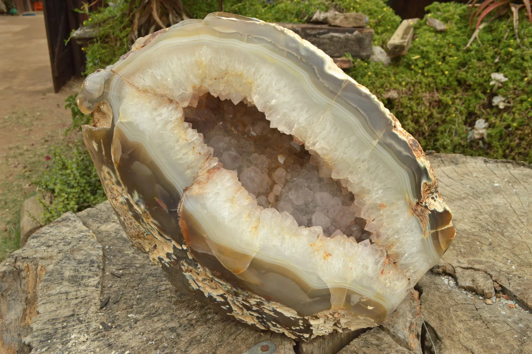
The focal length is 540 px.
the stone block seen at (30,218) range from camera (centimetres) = 148.0
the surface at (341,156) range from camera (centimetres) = 73.9
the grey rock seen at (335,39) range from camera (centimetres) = 146.5
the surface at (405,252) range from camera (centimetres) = 76.9
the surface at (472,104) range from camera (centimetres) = 136.2
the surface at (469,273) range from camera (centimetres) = 88.5
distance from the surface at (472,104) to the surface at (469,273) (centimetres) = 61.3
